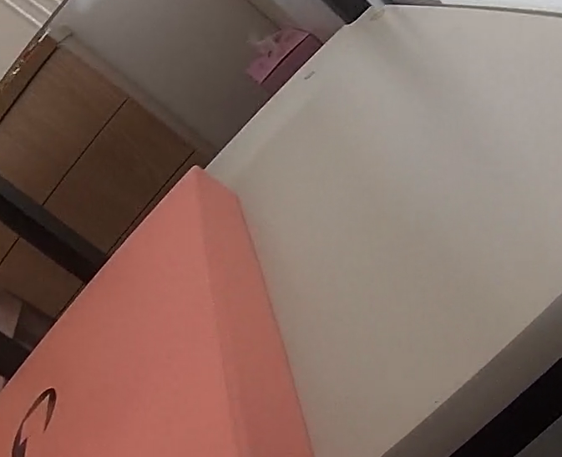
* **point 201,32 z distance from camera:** 131.6 centimetres
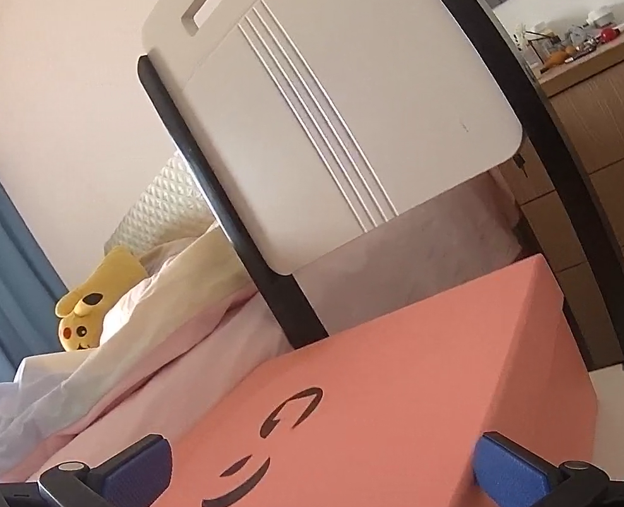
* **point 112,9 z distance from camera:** 157.4 centimetres
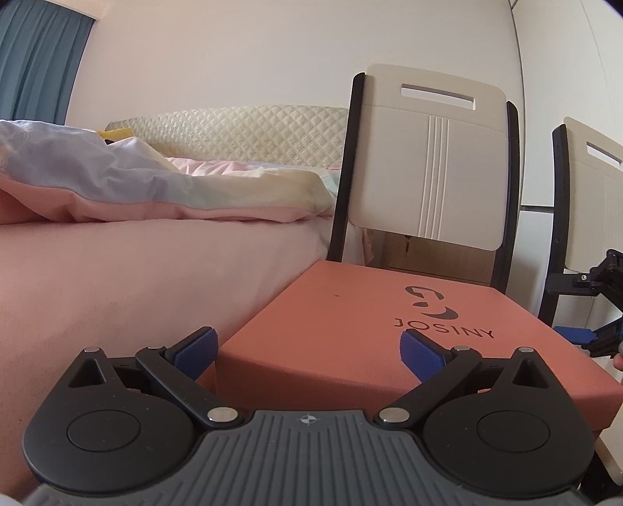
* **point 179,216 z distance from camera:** 31.3 centimetres
